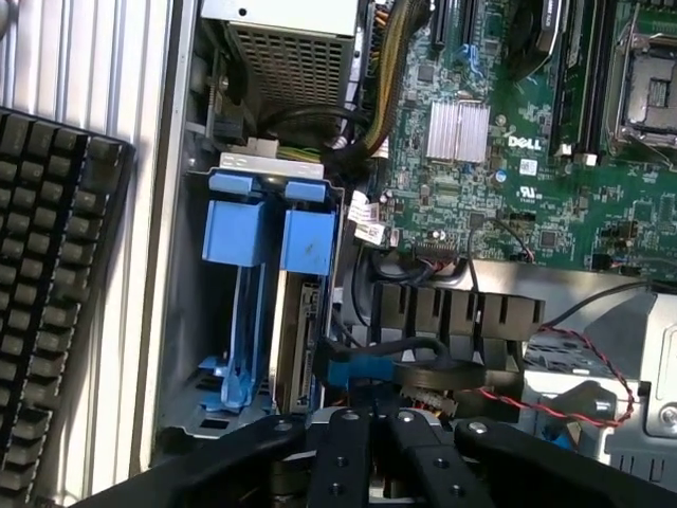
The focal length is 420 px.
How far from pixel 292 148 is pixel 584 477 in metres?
0.206

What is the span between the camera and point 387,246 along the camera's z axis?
320mm

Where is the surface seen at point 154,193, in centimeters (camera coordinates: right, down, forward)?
(-14.9, -5.3, 33.7)

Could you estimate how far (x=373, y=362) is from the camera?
158 millimetres

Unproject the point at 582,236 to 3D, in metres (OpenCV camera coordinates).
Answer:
(0.192, -0.017, 0.324)

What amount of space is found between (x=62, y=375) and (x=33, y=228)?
0.372 ft

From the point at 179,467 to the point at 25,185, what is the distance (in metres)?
0.302

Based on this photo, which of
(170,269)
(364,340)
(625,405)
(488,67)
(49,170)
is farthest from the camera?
(488,67)

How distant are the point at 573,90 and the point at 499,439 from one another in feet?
0.963

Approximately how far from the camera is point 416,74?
0.315 m

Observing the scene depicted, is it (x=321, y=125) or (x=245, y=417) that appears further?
(x=321, y=125)

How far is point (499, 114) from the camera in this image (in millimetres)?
318

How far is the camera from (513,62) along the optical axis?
11.31 inches

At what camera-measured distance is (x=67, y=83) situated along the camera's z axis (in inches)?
12.95

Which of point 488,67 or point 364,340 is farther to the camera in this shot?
point 488,67

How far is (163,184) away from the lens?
16.4cm

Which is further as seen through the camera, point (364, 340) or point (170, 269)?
point (364, 340)

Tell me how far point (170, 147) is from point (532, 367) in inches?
9.25

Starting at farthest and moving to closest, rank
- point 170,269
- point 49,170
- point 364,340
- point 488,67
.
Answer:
point 488,67 → point 49,170 → point 364,340 → point 170,269

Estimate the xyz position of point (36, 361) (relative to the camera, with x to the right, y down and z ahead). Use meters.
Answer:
(-0.220, 0.075, 0.300)

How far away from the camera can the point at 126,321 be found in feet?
1.114

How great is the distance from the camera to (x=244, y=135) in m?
0.199

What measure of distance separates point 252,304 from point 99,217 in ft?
0.550
